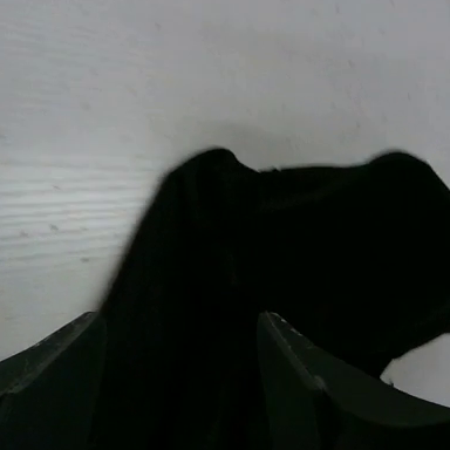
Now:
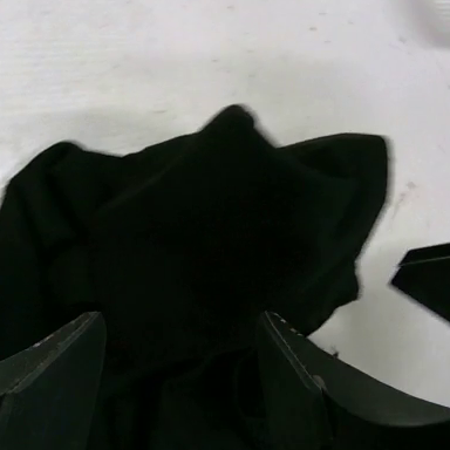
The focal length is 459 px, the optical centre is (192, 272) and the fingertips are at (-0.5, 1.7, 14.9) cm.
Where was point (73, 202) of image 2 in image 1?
[223, 201]
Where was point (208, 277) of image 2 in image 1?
[348, 287]
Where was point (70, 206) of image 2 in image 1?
[221, 204]
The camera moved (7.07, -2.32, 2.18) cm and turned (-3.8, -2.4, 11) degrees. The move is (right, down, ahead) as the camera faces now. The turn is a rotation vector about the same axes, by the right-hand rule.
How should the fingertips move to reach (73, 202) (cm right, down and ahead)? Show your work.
Match in image 1: (223, 201)
Lens distortion: small
With the camera's turn undone = (223, 201) rotated by (3.8, 2.4, -11) degrees = (225, 163)
Disparity in x = 225 − 73 = 152 px
Pixels from centre = 225 − 192 = 33 px
Depth = (focal length × move right − pixels from centre × move ahead) / disparity = (459 × 7.07 − 33 × 2.18) / 152 = (3245.13 − 71.94) / 152 = 3173.19 / 152 = 20.9 cm
Right of the camera = (x − centre x) × depth / focal length = (73 − 192) × 20.9 / 459 = -5.4 cm
Down from the camera = (y − centre y) × depth / focal length = (202 − 272) × 20.9 / 459 = -3.2 cm
From the fingertips = (right, down, depth) − fingertips = (-5.4, -3.2, 20.9) − (-0.5, 1.7, 14.9) = (-4.9, -4.9, 6.0) cm
Between the fingers? no
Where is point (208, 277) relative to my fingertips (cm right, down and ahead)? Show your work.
Match in image 1: (348, 287)
Lens distortion: small
With the camera's turn undone = (348, 287) rotated by (3.8, 2.4, -11) degrees = (367, 224)
Disparity in x = 367 − 208 = 159 px
Pixels from centre = 367 − 192 = 175 px
Depth = (focal length × move right − pixels from centre × move ahead) / disparity = (459 × 7.07 − 175 × 2.18) / 159 = (3245.13 − 381.5) / 159 = 2863.63 / 159 = 18.0 cm
Right of the camera = (x − centre x) × depth / focal length = (208 − 192) × 18.0 / 459 = 0.6 cm
Down from the camera = (y − centre y) × depth / focal length = (277 − 272) × 18.0 / 459 = 0.2 cm
From the fingertips = (right, down, depth) − fingertips = (0.6, 0.2, 18.0) − (-0.5, 1.7, 14.9) = (1.1, -1.5, 3.1) cm
Between the fingers? no
